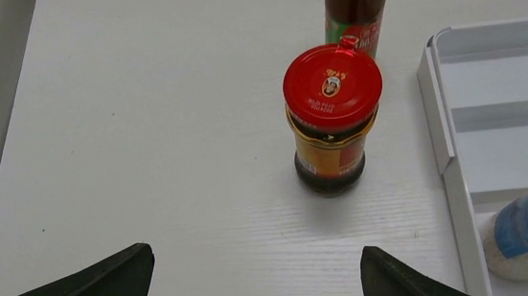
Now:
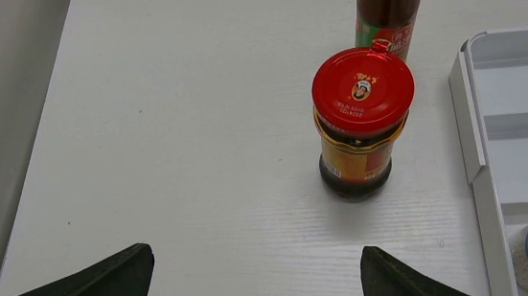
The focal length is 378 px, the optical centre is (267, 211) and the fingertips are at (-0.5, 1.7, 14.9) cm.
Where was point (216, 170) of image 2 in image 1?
[192, 171]
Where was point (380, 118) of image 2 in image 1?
[351, 113]
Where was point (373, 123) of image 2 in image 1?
[344, 118]
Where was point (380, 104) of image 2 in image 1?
[350, 100]
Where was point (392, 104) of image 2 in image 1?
[361, 99]
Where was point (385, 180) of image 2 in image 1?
[360, 174]
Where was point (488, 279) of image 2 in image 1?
[461, 266]
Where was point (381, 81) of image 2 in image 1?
[350, 77]
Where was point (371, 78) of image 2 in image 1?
[340, 74]
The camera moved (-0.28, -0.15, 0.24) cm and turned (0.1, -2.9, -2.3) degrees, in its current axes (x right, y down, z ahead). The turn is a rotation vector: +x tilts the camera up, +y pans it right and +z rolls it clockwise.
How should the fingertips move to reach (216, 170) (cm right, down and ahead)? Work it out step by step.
Match in image 1: (192, 171)
Lens distortion: small
With the camera's turn undone = (192, 171) rotated by (-0.1, 2.9, 2.3) degrees = (213, 169)
Shift in x = 213 - 216 = -3 px, too small to triangulate
Estimated depth ≈ 39.7 cm
Right of the camera = (x - centre x) · depth / focal length = (216 - 267) · 39.7 / 378 = -5.4 cm
Down from the camera = (y - centre y) · depth / focal length = (170 - 211) · 39.7 / 378 = -4.3 cm
From the fingertips = (right, down, depth) - fingertips = (-5.4, -4.3, 39.7) - (-0.5, 1.7, 14.9) = (-4.9, -6.0, 24.8) cm
Between the fingers? no
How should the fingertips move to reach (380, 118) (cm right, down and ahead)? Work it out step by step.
Match in image 1: (351, 113)
Lens distortion: small
With the camera's turn undone = (351, 113) rotated by (-0.1, 2.9, 2.3) degrees = (375, 116)
Shift in x = 375 - 380 = -5 px, too small to triangulate
Estimated depth ≈ 23.6 cm
Right of the camera = (x - centre x) · depth / focal length = (380 - 267) · 23.6 / 378 = 7.1 cm
Down from the camera = (y - centre y) · depth / focal length = (118 - 211) · 23.6 / 378 = -5.8 cm
From the fingertips = (right, down, depth) - fingertips = (7.1, -5.8, 23.6) - (-0.5, 1.7, 14.9) = (7.6, -7.5, 8.7) cm
Between the fingers? no
